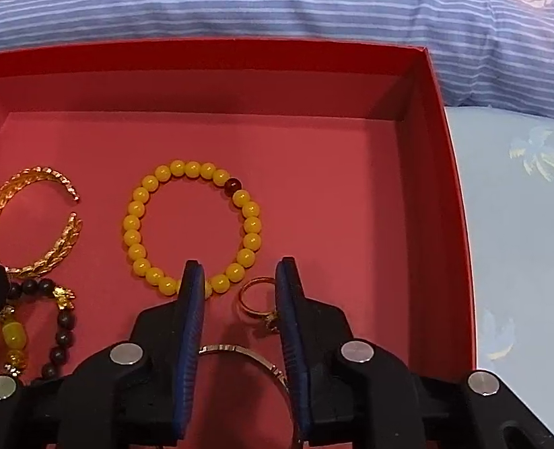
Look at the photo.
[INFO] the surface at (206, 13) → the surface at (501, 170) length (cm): 18.1
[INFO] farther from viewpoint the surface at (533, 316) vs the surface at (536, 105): surface at (536, 105)
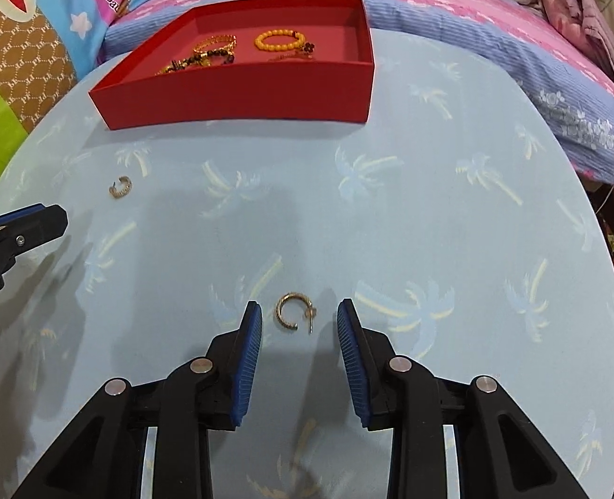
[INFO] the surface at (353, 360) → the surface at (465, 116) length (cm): 22.5
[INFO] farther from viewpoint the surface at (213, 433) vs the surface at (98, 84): surface at (98, 84)
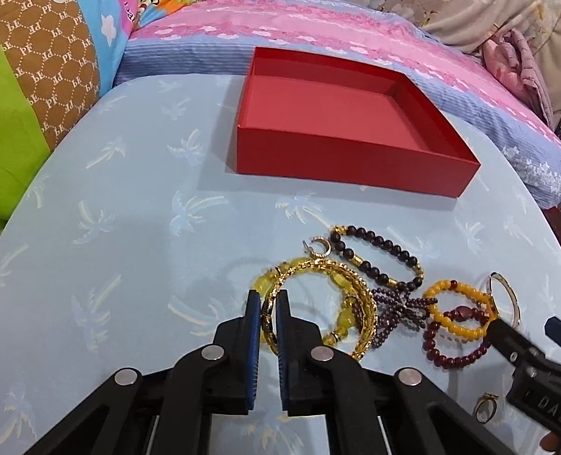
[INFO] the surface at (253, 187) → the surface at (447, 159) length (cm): 18.2
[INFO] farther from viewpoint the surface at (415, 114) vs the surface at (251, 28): surface at (251, 28)
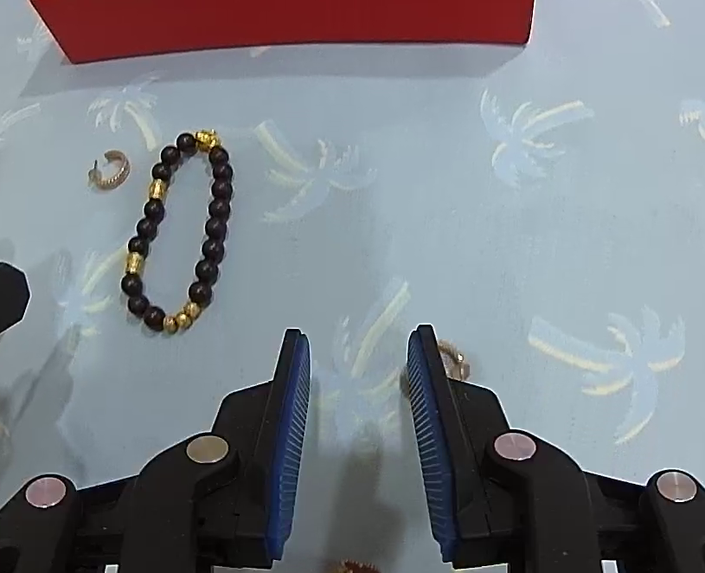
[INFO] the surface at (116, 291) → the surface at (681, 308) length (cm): 19.6
